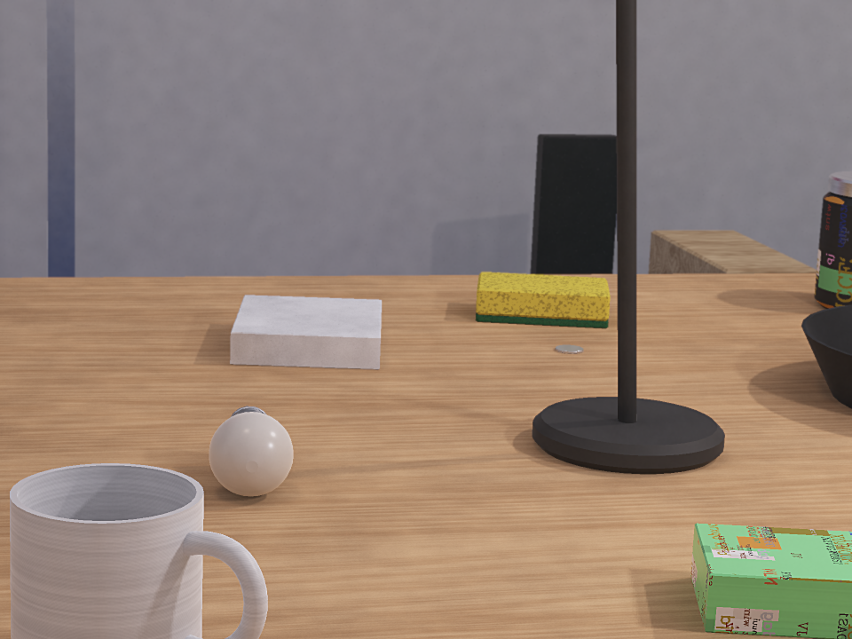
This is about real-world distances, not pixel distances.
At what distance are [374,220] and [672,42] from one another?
85.3cm

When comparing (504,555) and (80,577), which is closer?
(80,577)

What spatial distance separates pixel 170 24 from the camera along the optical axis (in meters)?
4.639

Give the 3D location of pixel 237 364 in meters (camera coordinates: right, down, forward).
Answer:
(-0.134, 0.032, 1.331)

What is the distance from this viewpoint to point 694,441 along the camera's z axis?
3.691 feet

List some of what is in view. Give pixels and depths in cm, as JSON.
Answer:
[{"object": "coin", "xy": [569, 349], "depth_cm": 141.1}, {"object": "bulb", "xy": [250, 453], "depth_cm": 102.1}]

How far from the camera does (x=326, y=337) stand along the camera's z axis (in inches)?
52.27

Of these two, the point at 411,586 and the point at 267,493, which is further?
the point at 267,493

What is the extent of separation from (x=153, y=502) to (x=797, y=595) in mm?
301

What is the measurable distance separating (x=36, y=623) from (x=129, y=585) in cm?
4.3

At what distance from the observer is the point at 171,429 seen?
1.167 metres

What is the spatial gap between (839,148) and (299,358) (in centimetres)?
337.9

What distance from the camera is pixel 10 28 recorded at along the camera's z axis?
469.3 cm

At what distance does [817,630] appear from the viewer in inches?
34.41

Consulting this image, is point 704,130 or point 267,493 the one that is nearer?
point 267,493

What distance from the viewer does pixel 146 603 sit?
763 mm

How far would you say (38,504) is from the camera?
80.8 centimetres

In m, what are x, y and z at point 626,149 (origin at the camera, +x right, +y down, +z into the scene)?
(0.117, -0.099, 1.092)
